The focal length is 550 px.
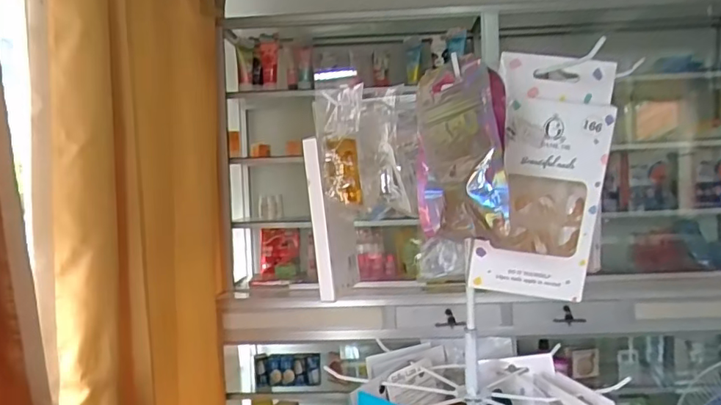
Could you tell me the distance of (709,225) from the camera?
2234 millimetres

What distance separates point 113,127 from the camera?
110.9cm

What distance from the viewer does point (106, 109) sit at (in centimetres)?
109.1

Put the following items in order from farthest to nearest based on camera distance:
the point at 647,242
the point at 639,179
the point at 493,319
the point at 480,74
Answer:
1. the point at 647,242
2. the point at 639,179
3. the point at 493,319
4. the point at 480,74

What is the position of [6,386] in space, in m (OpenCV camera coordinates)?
(-0.555, 0.288, 0.862)

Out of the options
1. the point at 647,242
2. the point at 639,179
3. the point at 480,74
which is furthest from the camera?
the point at 647,242

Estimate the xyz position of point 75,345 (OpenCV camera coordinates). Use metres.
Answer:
(-0.562, 0.284, 1.086)

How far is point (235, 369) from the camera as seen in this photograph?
2.06 metres

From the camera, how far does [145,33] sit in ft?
4.21

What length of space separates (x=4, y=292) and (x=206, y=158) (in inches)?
34.19

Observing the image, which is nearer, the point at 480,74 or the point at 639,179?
the point at 480,74

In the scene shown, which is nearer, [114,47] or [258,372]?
[114,47]

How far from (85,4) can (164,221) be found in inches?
21.66

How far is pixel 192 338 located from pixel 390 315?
0.61 meters

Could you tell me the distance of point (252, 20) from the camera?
198.1cm

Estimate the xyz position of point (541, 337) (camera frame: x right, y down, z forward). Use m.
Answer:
(0.588, 0.440, 1.787)

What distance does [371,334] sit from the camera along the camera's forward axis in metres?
1.80

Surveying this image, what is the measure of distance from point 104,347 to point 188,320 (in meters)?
0.40

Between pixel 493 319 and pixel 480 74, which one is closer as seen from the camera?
pixel 480 74

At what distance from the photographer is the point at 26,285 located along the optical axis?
2.771 ft

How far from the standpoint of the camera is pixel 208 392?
1.54 m

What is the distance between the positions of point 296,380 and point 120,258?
0.85m

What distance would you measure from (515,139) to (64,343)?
3.498 ft
